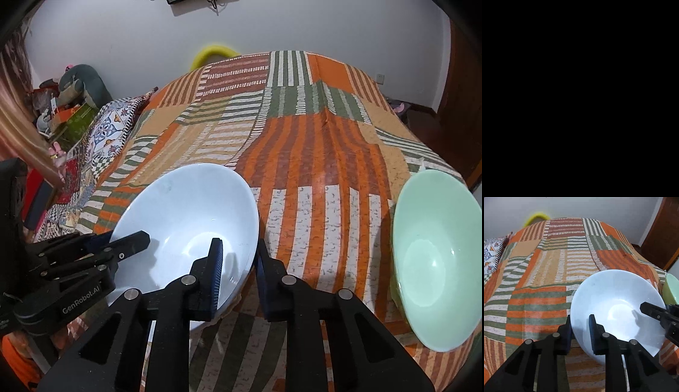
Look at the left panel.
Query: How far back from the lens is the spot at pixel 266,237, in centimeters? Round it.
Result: 14 cm or so.
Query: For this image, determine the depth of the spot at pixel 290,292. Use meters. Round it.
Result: Roughly 0.07 m from the viewpoint.
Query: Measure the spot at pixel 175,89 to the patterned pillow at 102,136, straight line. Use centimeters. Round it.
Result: My estimate is 28 cm.
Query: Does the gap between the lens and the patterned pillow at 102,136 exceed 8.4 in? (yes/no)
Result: Yes.
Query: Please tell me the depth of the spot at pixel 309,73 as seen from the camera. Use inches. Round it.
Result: It's 13 in away.
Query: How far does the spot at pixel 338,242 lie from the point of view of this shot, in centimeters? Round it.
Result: That's 12 cm.
